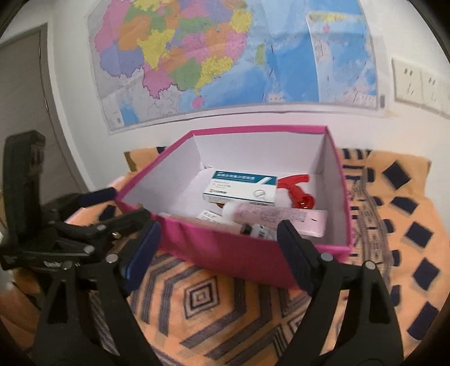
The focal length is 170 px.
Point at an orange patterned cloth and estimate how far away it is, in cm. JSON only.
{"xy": [214, 310], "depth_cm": 16.0}
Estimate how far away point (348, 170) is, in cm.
27.3
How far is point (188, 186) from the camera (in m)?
0.39
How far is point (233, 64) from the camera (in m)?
0.30
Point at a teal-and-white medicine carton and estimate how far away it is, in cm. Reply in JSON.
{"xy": [242, 187], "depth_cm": 28.5}
